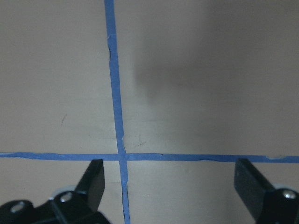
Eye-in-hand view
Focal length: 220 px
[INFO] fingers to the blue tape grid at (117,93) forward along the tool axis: 10.5 cm
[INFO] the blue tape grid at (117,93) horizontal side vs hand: Left
